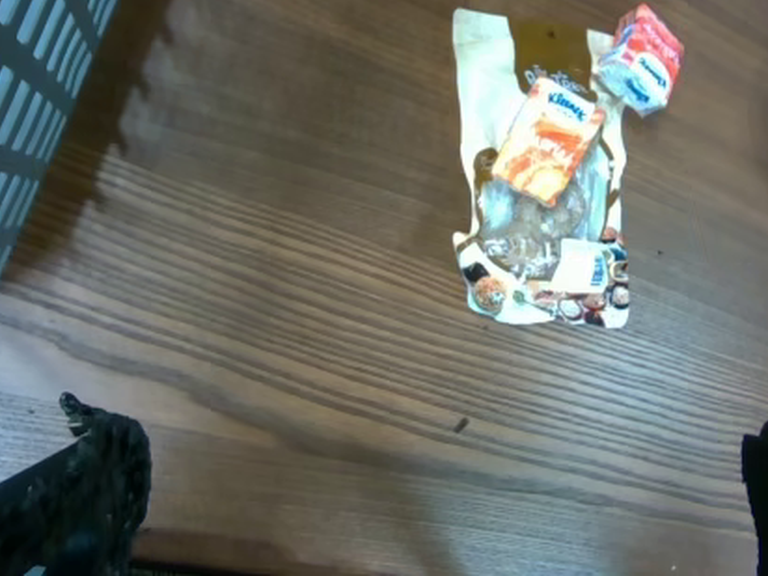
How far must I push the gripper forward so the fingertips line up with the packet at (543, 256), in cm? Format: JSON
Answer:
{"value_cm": 31.4}
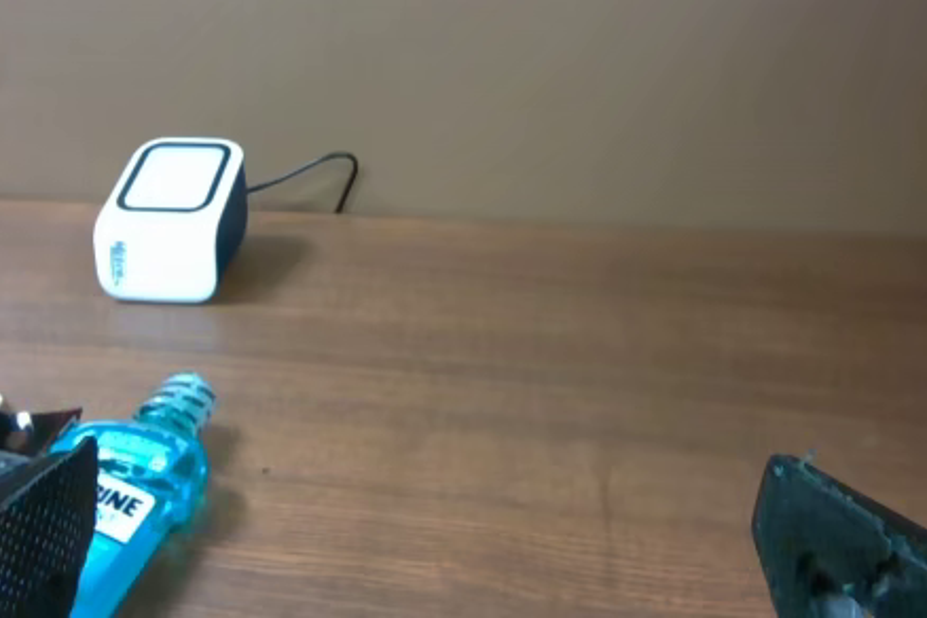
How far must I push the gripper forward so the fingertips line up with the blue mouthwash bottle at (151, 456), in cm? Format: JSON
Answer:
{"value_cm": 16.5}
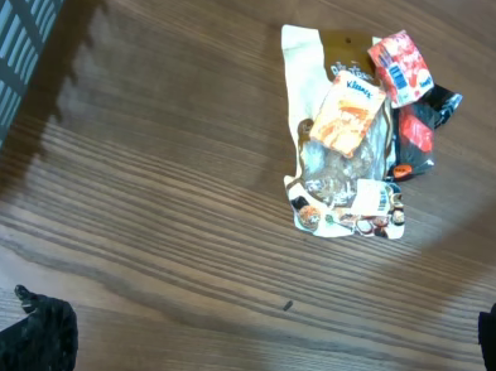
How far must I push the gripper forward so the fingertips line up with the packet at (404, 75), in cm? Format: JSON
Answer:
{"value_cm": 36.6}
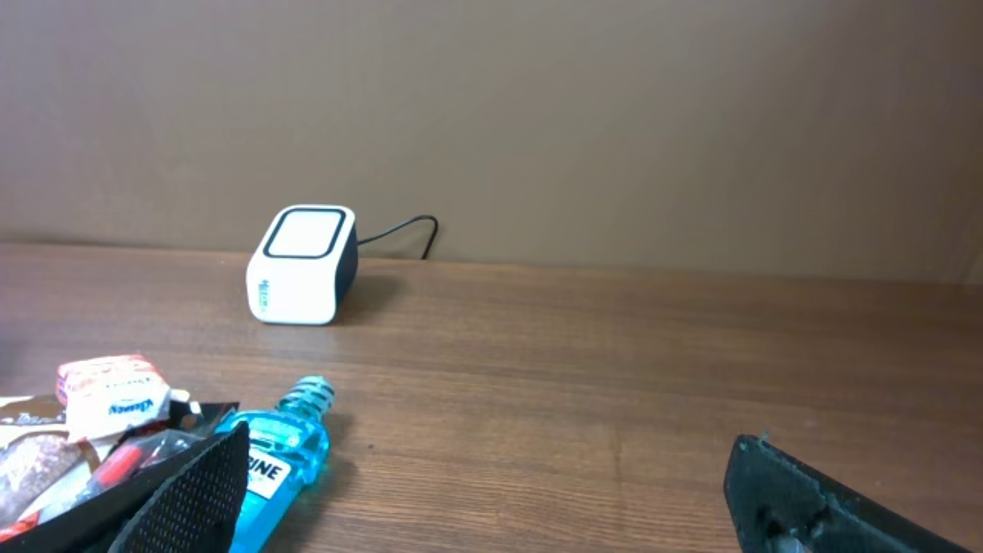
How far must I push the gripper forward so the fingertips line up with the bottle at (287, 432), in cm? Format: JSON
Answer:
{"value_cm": 16.5}
